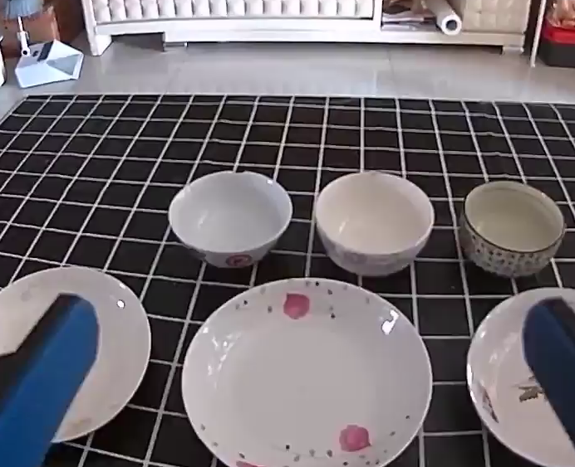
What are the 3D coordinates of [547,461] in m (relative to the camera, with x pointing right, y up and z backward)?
(0.184, -0.175, -0.310)

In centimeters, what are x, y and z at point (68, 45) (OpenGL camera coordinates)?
(-96.7, 78.5, -194.8)

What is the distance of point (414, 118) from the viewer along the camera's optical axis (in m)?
0.69

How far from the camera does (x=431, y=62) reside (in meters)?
1.75

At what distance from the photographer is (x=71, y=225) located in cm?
54.8

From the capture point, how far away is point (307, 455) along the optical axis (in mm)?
352

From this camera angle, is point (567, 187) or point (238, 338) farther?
point (567, 187)

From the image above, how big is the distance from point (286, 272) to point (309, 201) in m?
0.10

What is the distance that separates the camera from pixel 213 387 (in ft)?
1.27

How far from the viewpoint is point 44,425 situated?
0.293 feet

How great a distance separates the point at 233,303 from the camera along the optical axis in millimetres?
424

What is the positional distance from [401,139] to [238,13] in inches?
53.11

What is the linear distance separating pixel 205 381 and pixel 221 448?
6.1cm

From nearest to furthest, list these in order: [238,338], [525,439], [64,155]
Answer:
[525,439], [238,338], [64,155]

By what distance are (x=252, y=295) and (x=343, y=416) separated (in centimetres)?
12.9

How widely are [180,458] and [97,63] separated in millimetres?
1828

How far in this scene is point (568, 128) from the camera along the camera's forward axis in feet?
2.15

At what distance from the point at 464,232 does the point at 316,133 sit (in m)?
0.28

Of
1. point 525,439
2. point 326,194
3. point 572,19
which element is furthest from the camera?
point 572,19

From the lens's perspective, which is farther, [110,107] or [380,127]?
[110,107]

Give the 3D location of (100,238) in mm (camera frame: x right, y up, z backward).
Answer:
(-206, -10, -533)

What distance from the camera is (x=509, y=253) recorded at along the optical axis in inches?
16.69
